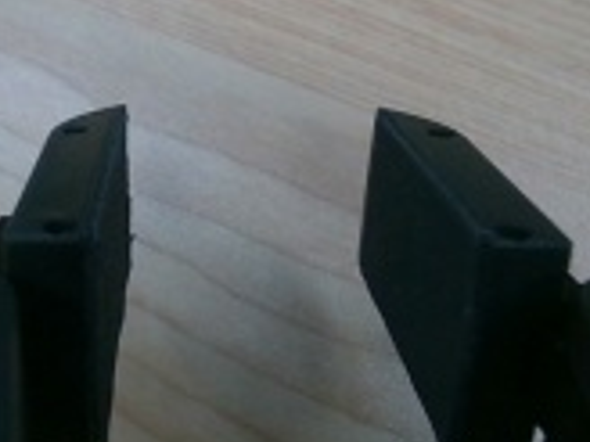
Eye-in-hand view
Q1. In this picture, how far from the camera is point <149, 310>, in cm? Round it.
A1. 12 centimetres

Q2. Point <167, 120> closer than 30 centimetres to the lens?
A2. Yes

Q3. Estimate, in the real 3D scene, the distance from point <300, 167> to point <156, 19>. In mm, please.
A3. 41 millimetres

